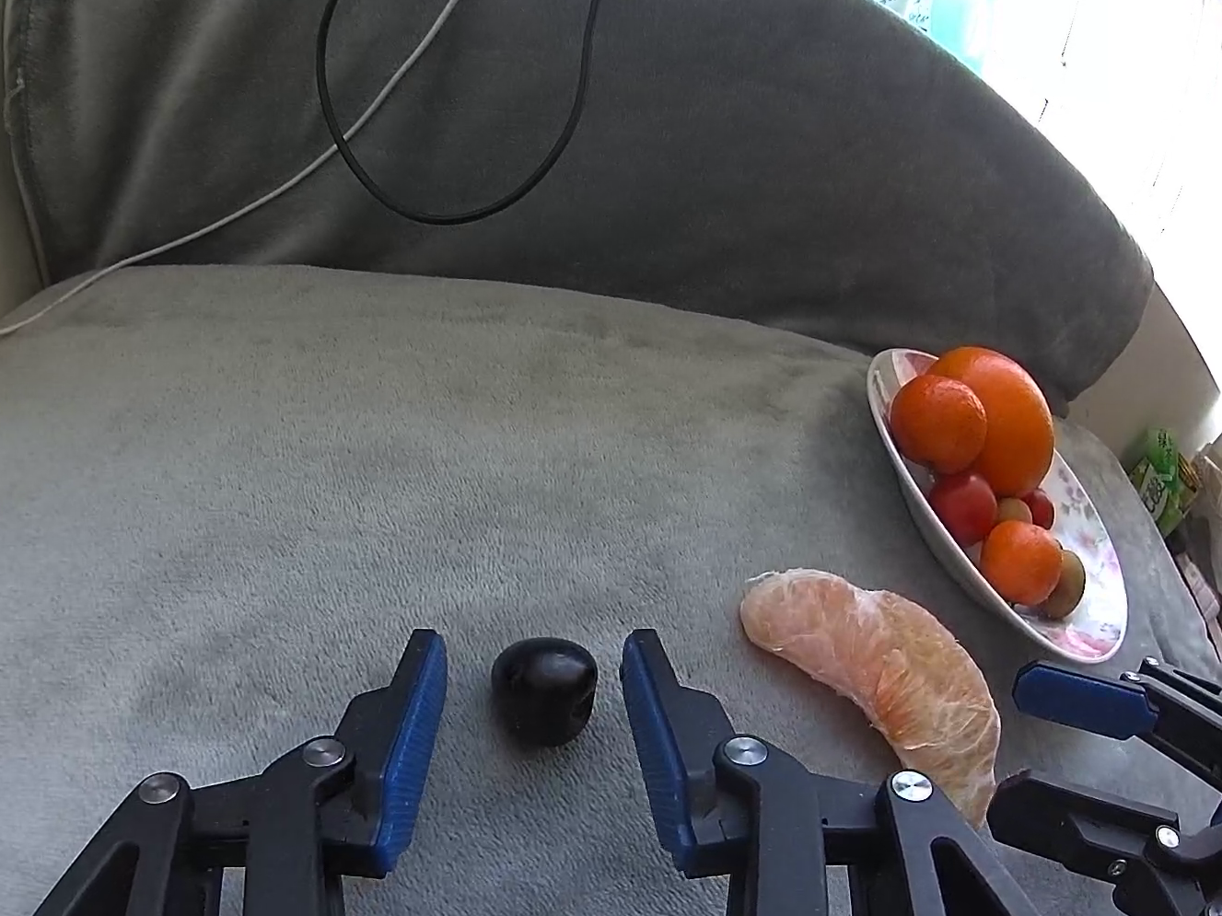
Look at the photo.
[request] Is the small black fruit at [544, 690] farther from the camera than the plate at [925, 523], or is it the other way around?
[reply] The plate sits farther back.
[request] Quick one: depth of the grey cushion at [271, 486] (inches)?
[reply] Looks like 5.8 inches.
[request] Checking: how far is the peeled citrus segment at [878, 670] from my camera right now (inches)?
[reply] Close to 5.0 inches.
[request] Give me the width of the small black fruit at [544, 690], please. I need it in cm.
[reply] 2.2 centimeters
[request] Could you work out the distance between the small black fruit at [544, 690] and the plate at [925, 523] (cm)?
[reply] roughly 14.7 centimeters
